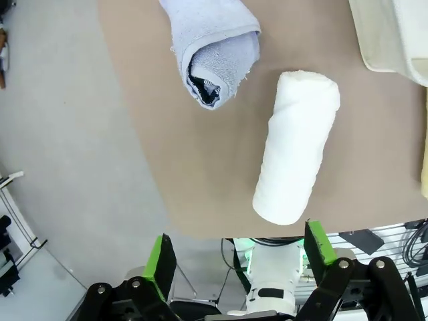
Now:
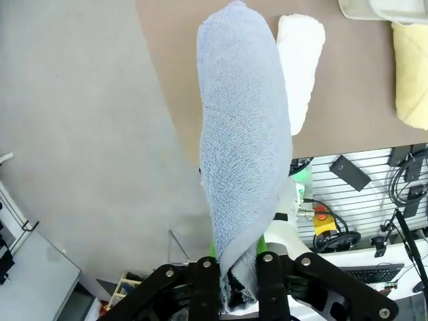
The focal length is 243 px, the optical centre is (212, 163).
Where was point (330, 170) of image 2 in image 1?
[338, 235]
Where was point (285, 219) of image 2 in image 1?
[280, 295]
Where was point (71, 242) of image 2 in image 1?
[78, 263]
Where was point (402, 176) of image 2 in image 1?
[419, 237]
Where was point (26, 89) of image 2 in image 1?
[36, 111]
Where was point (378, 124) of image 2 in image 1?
[398, 199]
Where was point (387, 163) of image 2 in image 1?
[403, 225]
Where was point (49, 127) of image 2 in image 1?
[58, 152]
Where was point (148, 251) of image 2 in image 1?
hidden
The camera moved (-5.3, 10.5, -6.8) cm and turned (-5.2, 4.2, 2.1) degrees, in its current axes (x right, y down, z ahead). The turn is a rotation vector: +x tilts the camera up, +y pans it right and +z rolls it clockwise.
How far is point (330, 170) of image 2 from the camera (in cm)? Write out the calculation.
Match in image 1: (338, 235)
Lens distortion: too large to triangulate
Depth by eye ≈ 67.1 cm
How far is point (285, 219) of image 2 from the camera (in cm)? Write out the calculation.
Match in image 1: (280, 295)
Lens distortion: too large to triangulate
Depth by eye ≈ 57.0 cm
